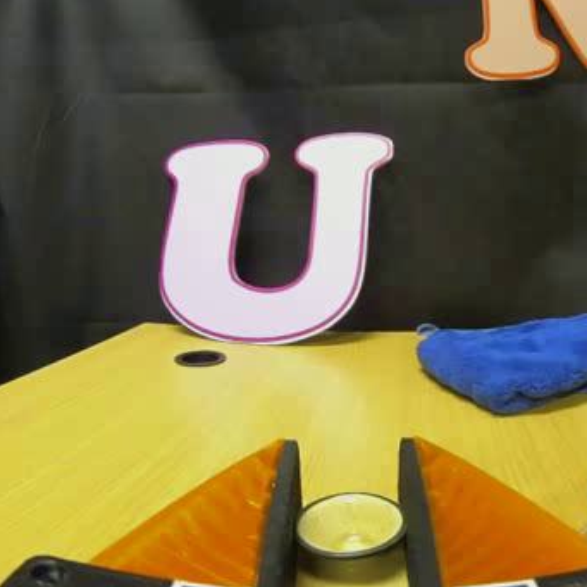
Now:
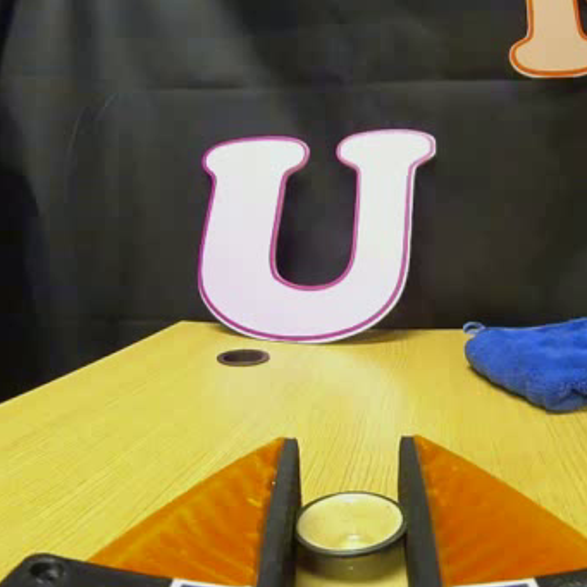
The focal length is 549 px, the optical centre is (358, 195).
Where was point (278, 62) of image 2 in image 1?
[239, 66]
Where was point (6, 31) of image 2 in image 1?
out of view
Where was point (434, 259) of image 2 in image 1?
[393, 260]
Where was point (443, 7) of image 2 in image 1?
[401, 10]
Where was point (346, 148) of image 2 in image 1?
[305, 152]
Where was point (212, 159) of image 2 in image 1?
[174, 162]
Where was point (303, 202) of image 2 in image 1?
[263, 205]
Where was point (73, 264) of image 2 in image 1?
[38, 266]
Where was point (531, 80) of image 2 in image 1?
[487, 82]
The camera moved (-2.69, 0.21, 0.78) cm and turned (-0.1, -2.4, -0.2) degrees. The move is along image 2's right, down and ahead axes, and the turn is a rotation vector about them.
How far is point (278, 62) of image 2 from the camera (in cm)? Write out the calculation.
Match in image 1: (239, 66)
Lens distortion: too large to triangulate
Depth by eye ≈ 79.3 cm
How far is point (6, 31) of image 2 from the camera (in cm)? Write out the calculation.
Match in image 1: out of view, so can't triangulate
Depth by eye ≈ 69.7 cm
